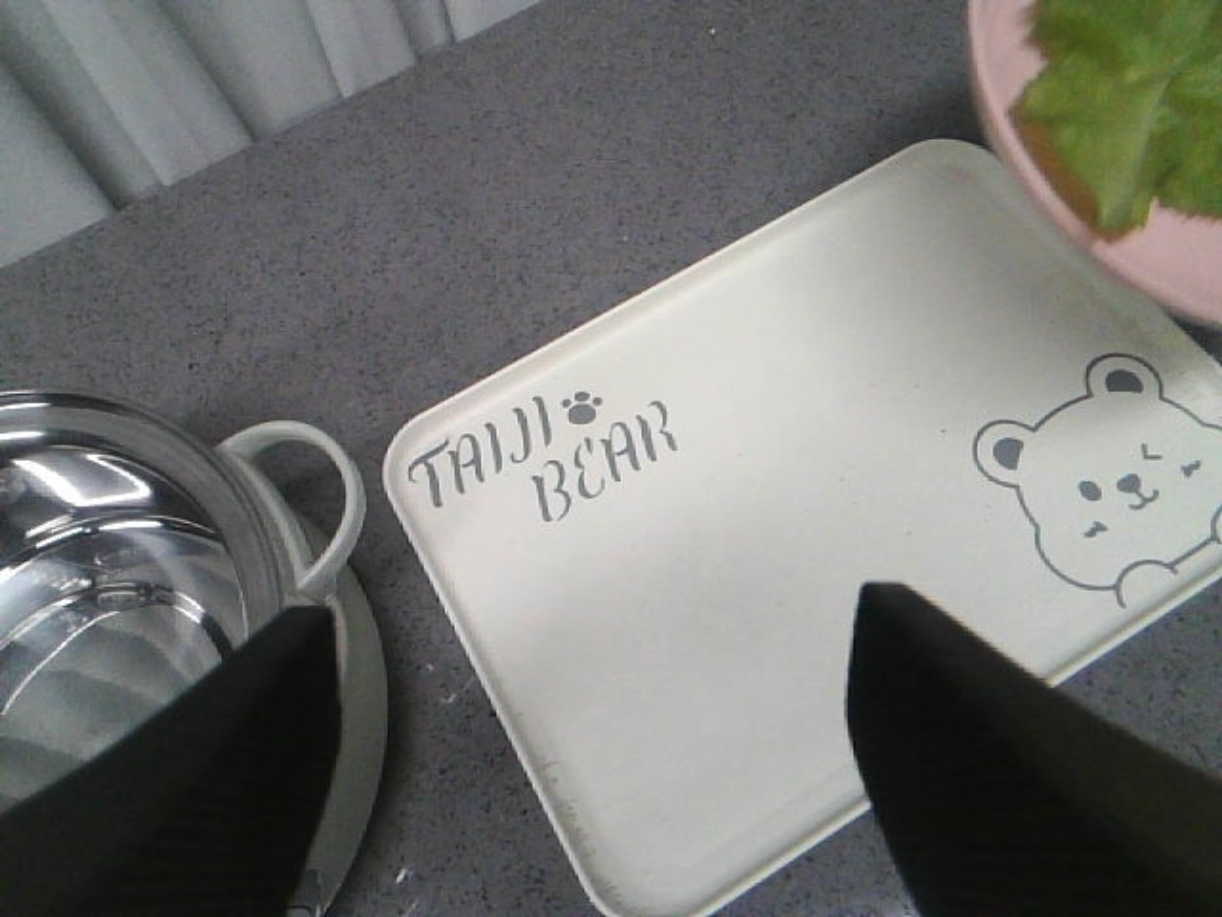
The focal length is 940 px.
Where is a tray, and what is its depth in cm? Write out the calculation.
Location: (898, 386)
Endpoints: (494, 702), (1176, 329)
Apparent span = √((1176 - 494)² + (702 - 329)²) = 777 px
Actual span ≈ 37.6 cm
Depth = focal length × actual span / apparent span = 940 × 37.6 / 777 = 45.5 cm
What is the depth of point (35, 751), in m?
0.423
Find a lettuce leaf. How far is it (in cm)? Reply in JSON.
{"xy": [1127, 96], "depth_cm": 34.4}
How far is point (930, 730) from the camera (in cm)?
9.8
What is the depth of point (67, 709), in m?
0.429
